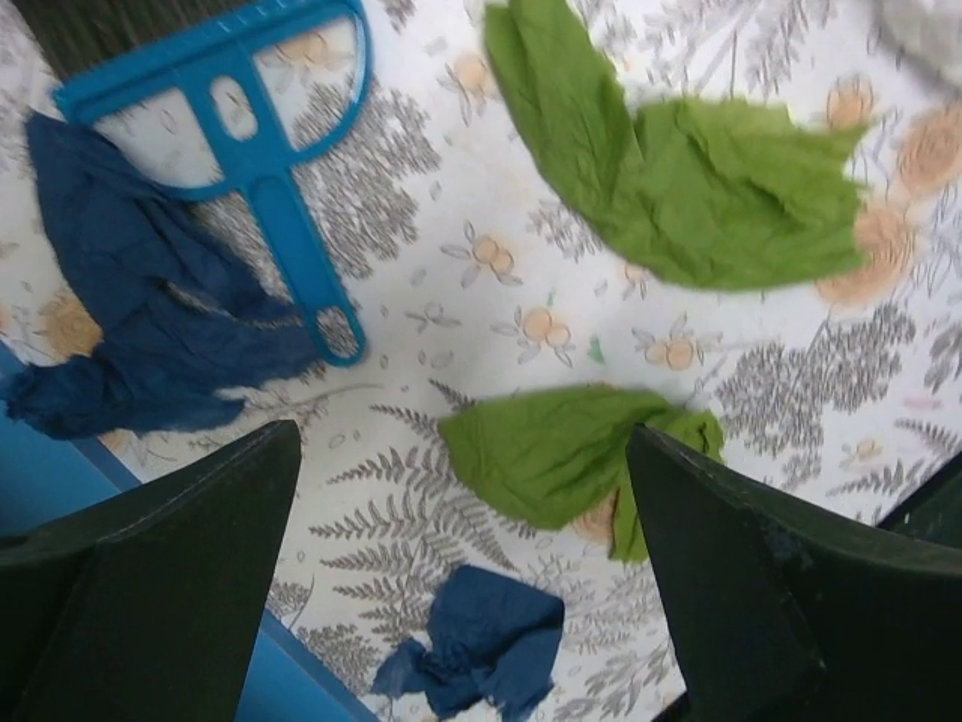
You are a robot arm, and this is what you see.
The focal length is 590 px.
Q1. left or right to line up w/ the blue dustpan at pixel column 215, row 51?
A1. Left.

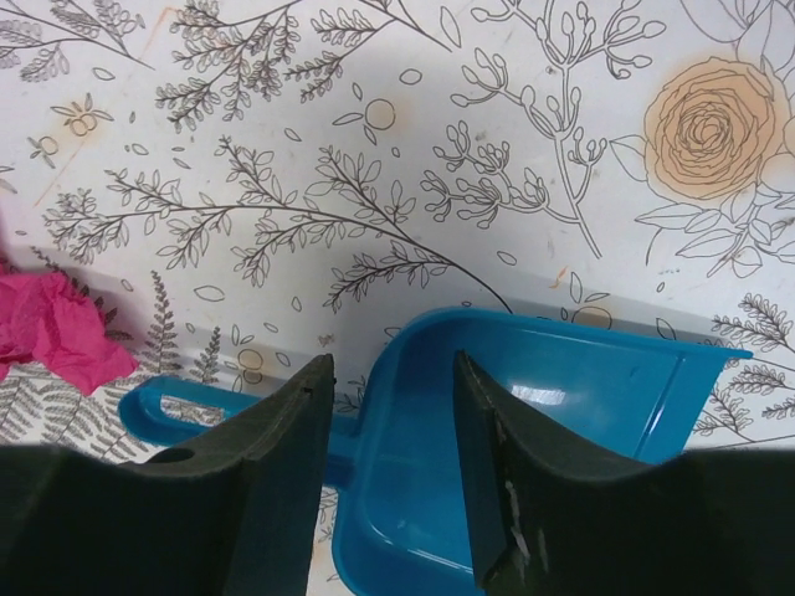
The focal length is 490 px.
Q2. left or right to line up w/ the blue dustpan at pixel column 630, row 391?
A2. Right.

